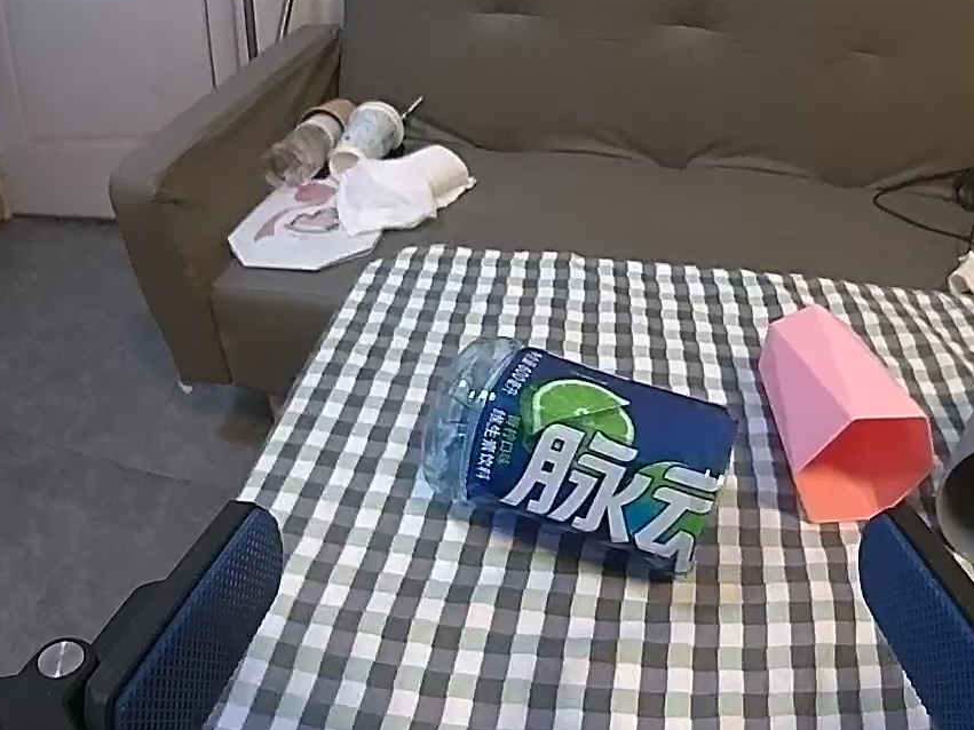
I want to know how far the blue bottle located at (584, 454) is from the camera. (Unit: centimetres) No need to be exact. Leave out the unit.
24
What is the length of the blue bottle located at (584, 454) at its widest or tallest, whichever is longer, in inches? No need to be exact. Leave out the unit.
4
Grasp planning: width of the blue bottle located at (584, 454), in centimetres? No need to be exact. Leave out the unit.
6
